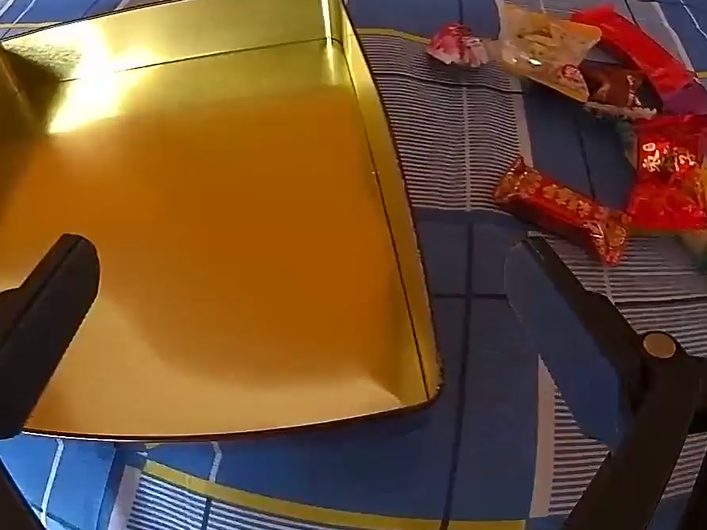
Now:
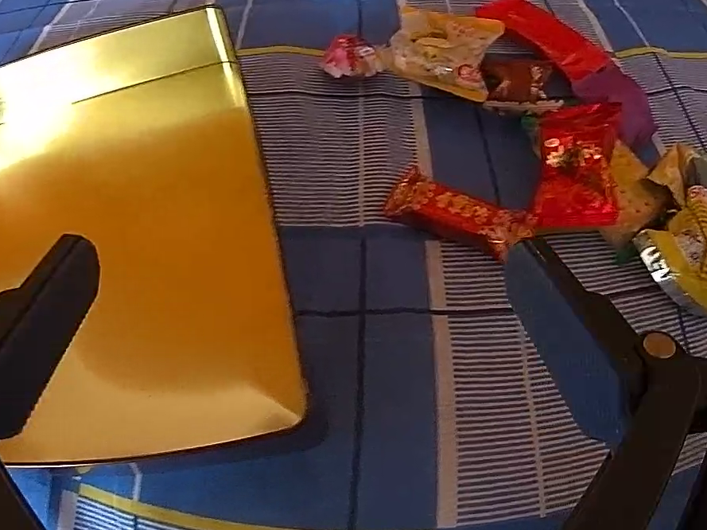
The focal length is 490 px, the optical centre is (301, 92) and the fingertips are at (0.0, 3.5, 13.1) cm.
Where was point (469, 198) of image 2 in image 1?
[573, 192]
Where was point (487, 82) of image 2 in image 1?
[587, 84]
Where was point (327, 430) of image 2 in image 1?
[428, 415]
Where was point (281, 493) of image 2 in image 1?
[377, 479]
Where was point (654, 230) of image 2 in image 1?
out of view
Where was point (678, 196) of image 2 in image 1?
out of view
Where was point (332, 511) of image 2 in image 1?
[428, 498]
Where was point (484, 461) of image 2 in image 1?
[580, 452]
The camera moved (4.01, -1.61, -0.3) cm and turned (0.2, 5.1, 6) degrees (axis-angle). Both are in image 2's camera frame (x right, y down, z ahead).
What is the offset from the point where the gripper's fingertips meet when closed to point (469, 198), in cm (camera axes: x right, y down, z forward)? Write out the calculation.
In image 1: (573, 192)
Lens distortion: too large to triangulate
Estimated depth ≈ 24.4 cm
Right of the camera ≈ 8.9 cm
Down from the camera ≈ 5.6 cm
From the fingertips = (right, down, depth) − fingertips = (8.9, 5.6, 24.4) − (0.0, 3.5, 13.1) = (8.9, 2.1, 11.3) cm
Is that point where the fingertips would close? no
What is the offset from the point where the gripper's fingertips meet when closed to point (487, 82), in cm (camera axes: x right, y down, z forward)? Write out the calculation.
In image 1: (587, 84)
Lens distortion: too large to triangulate
Estimated depth ≈ 29.7 cm
Right of the camera ≈ 11.9 cm
Down from the camera ≈ -0.7 cm
From the fingertips = (right, down, depth) − fingertips = (11.9, -0.7, 29.7) − (0.0, 3.5, 13.1) = (11.9, -4.2, 16.6) cm
Is that point where the fingertips would close? no
